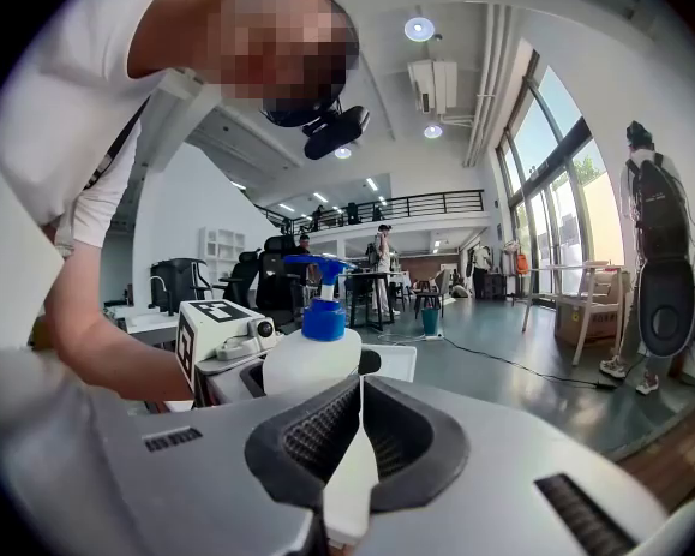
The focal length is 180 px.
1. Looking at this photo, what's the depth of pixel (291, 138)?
Roughly 6215 millimeters.
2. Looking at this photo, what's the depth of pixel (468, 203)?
Roughly 5489 millimeters.
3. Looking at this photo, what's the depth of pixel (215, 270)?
Roughly 3605 millimeters.
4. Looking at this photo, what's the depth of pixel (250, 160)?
Roughly 6939 millimeters.
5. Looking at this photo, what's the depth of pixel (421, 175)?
Roughly 6101 millimeters.
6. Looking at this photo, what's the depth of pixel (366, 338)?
Roughly 2172 millimeters.
